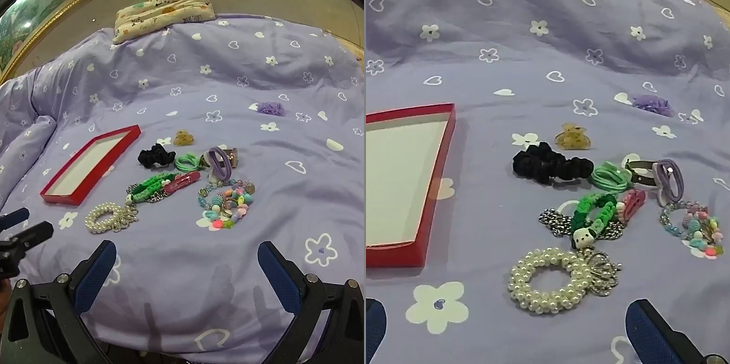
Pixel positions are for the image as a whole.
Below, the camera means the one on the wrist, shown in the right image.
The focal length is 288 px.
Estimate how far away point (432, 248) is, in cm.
23.9
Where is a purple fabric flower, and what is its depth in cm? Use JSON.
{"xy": [651, 104], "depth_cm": 44.5}
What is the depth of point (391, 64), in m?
0.504
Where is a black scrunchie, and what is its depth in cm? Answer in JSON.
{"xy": [549, 167], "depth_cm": 30.5}
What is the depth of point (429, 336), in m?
0.166
